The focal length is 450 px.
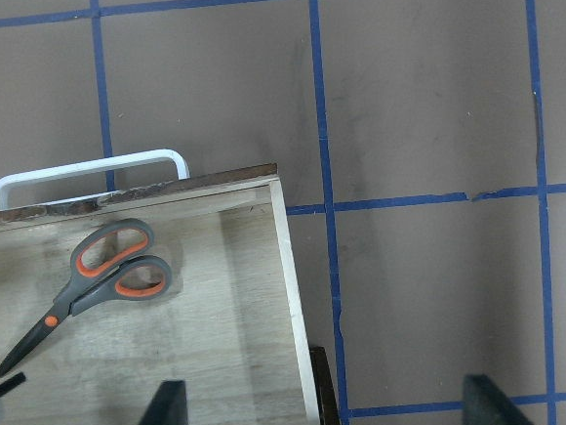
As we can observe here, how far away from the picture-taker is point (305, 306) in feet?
1.70

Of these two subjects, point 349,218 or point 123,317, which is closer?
point 123,317

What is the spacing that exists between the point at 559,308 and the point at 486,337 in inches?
3.53

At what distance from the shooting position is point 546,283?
50.6cm

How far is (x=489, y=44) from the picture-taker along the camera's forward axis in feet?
1.64

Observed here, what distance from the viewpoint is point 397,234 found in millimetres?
510

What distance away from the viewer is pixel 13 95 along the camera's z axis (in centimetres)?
51.9

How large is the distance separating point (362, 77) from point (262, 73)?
112mm

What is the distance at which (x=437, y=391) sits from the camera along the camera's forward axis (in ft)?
1.69

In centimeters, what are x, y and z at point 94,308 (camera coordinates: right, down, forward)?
(-17.1, 8.7, 41.0)

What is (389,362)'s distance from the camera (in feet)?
1.69

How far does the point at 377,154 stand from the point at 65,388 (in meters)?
0.39

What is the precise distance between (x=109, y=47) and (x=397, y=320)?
0.45 m

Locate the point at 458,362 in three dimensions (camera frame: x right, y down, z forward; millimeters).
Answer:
(201, 173, 512)

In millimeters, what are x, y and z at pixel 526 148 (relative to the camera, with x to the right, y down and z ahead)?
(273, -72, 501)

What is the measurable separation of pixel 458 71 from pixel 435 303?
262 millimetres

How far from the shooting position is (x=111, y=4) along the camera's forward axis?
20.13 inches

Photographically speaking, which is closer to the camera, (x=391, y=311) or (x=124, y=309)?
(x=124, y=309)

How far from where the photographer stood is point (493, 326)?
50.9cm

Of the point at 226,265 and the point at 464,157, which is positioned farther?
the point at 464,157

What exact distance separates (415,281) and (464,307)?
2.48 inches
